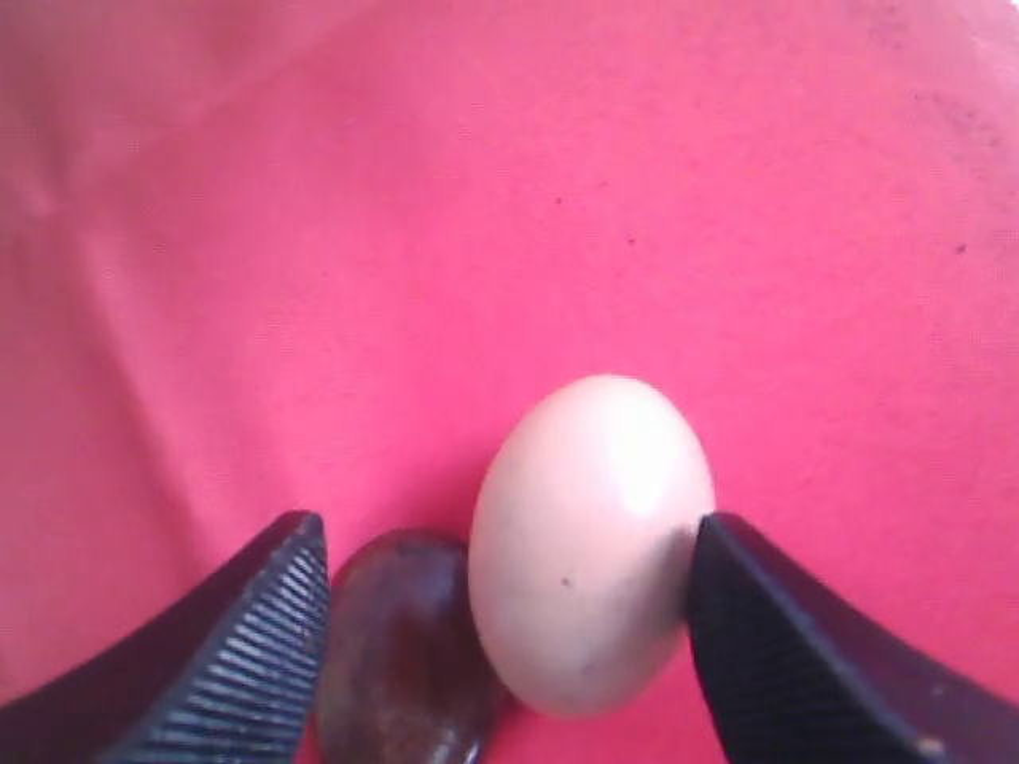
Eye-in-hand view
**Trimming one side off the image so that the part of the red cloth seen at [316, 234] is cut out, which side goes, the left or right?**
Left.

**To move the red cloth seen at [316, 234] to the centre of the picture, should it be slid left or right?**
Right.

